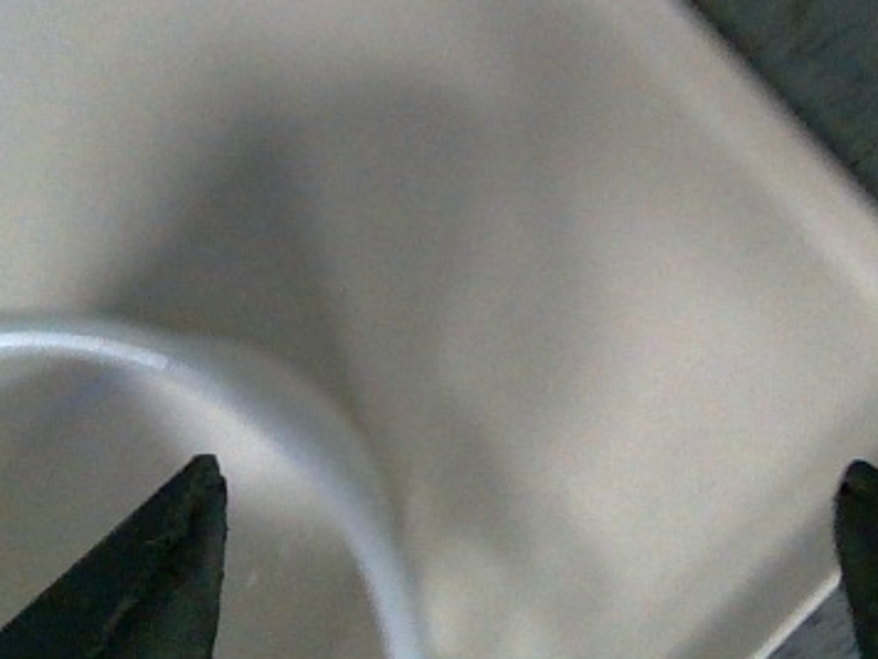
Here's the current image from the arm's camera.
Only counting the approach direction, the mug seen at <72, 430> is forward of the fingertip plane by 7.2 cm.
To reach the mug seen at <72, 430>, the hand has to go left.
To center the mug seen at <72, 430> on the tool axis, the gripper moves 8.2 cm left and 5.2 cm down.
